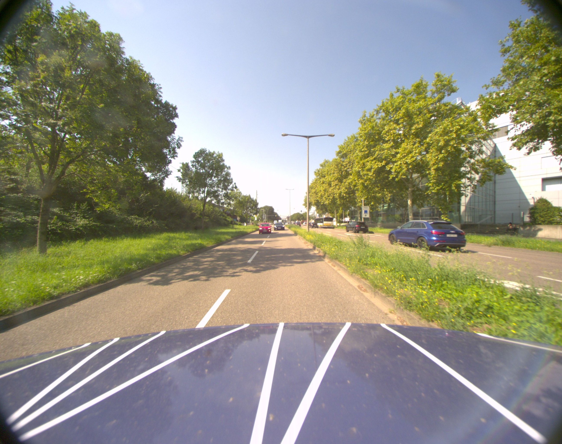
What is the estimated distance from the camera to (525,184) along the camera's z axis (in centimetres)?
3667

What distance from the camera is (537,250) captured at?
33.1 ft

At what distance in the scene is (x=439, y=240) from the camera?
911cm

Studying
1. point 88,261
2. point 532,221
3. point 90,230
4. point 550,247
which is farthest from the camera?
point 532,221

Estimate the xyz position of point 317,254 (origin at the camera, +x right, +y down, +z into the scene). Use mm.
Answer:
(1716, 1451, 9563)

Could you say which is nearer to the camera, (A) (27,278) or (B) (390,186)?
(A) (27,278)

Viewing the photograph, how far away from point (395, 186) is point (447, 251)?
16.3 m

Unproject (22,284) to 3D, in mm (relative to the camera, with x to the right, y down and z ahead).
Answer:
(-6064, 1409, 4605)

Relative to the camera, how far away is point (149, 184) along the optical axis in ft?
64.3

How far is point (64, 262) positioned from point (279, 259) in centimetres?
784

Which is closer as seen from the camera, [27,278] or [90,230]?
[27,278]

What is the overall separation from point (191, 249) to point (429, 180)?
19.9 metres

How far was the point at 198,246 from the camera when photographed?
10789mm

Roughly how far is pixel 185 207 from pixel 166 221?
15.3 ft

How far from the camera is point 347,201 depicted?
37288 millimetres

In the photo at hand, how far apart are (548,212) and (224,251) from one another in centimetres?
2780

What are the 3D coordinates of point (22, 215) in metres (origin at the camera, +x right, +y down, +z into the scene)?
(-12.84, -0.43, 9.74)

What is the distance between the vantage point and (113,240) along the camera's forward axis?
1233cm

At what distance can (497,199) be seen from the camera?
39.5 meters

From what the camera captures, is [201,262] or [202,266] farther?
[201,262]

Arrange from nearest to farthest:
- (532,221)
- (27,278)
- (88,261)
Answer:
(27,278) < (88,261) < (532,221)

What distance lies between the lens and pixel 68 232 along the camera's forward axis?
33.3ft

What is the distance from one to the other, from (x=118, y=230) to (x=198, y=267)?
1047cm
